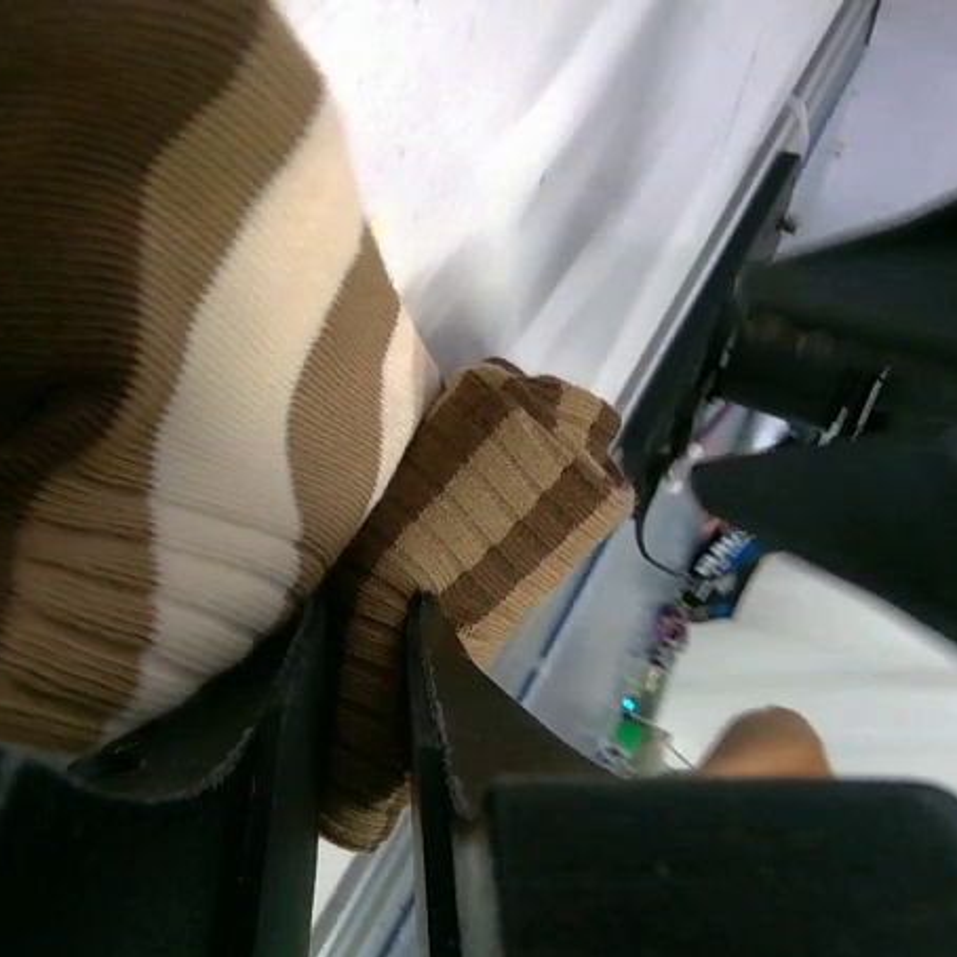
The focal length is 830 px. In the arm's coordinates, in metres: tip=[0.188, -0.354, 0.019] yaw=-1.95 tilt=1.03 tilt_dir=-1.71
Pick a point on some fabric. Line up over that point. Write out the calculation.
Fabric: pixel (504, 490)
Where the gripper would land: (307, 580)
Offset right in the image ≈ 0.021 m
Offset up in the image ≈ 0.020 m
Image right, in the arm's axes = (cos(yaw), sin(yaw)) = (cos(-1.95), sin(-1.95)) = (-0.370, -0.929)
Image up, in the arm's axes = (-sin(yaw), cos(yaw)) = (0.929, -0.370)
Move = offset right × image right + offset up × image up = 0.021 × (-0.370, -0.929) + 0.020 × (0.929, -0.370) = (0.011, -0.027) m
New position = tip + move = (0.188, -0.354) + (0.011, -0.027) = (0.199, -0.381) m
Distance to move = √(0.011² + (-0.027)²) = 0.029 m
Lined up to begin with (within 0.02 m)? 0.029 ≥ 0.02, so no
